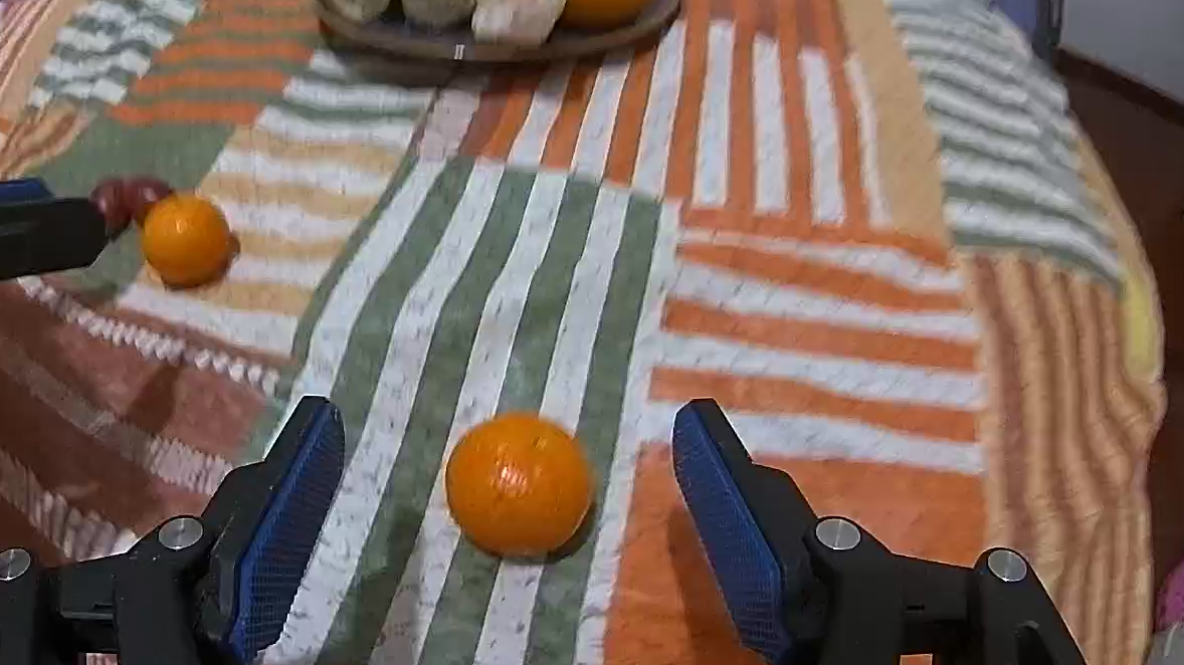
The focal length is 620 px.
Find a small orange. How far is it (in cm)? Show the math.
Location: (520, 474)
Endpoints: (446, 484), (591, 484)
Apparent size = 591 - 446 = 145 px
Real size ~ 3.5 cm
Depth = focal length * real size / apparent size = 620 * 3.5 / 145 = 15.0 cm
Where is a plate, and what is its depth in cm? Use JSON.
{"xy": [452, 48], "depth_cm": 24.1}
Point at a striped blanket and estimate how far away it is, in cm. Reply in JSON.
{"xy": [832, 212], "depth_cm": 21.2}
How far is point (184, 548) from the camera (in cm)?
6.5
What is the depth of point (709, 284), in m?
0.198
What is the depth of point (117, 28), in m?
0.339
